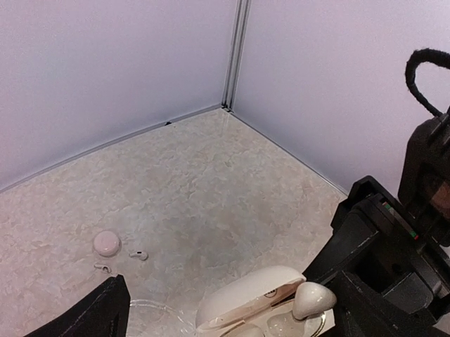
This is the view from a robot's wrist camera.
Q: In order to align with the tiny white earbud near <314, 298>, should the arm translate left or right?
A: right
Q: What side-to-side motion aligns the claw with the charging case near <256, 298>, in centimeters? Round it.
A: 1 right
